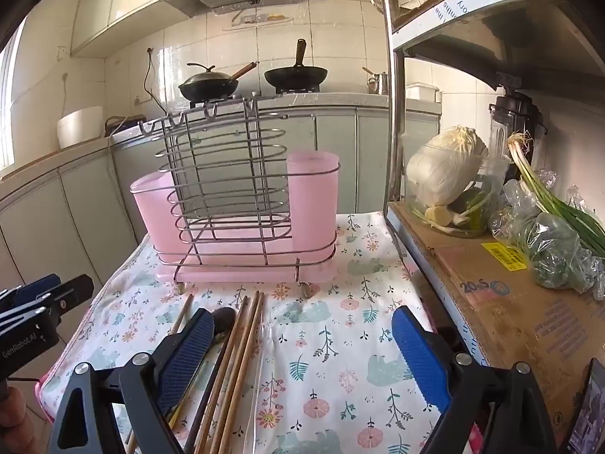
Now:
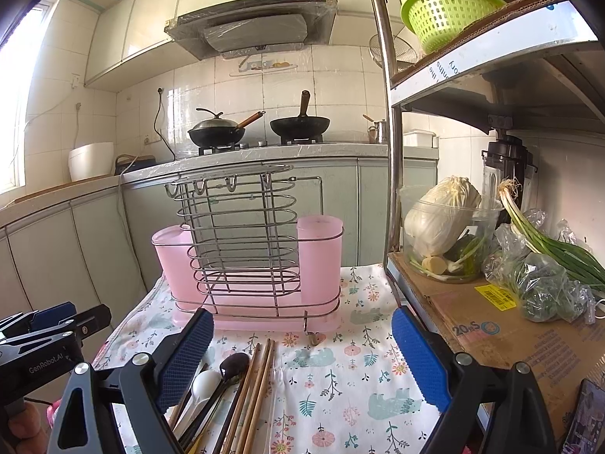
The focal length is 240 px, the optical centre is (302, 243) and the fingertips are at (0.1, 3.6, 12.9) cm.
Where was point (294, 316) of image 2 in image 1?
[285, 264]
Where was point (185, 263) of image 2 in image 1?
[166, 210]
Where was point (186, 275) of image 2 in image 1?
[167, 223]
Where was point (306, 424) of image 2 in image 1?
[297, 390]
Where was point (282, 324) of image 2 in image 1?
[272, 273]
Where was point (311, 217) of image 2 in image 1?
[303, 153]
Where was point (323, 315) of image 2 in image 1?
[317, 263]
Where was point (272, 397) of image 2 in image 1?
[259, 357]
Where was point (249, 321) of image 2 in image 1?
[235, 271]
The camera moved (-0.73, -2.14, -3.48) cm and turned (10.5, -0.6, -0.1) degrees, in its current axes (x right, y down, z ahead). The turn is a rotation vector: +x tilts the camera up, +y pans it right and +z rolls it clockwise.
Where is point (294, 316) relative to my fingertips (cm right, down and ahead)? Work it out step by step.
Same point in image 1: (285, 264)
Lens distortion: small
Without the rotation = (285, 264) rotated by (-10.5, 0.6, 0.1) degrees = (287, 310)
Parallax in x = 287 − 294 = -7 px, too small to triangulate
Depth by eye ≈ 32.7 cm
Right of the camera ≈ -1.2 cm
Down from the camera ≈ 10.3 cm
Offset = (right, down, depth) − fingertips = (-1.2, 10.3, 32.7) − (0.1, 3.6, 12.9) = (-1.3, 6.7, 19.8) cm
Between the fingers? no
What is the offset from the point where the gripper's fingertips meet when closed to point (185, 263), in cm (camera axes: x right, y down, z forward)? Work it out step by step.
Same point in image 1: (166, 210)
Lens distortion: too large to triangulate
Depth by eye ≈ 31.8 cm
Right of the camera ≈ -17.0 cm
Down from the camera ≈ 3.0 cm
Offset = (right, down, depth) − fingertips = (-17.0, 3.0, 31.8) − (0.1, 3.6, 12.9) = (-17.1, -0.6, 18.9) cm
Between the fingers? no
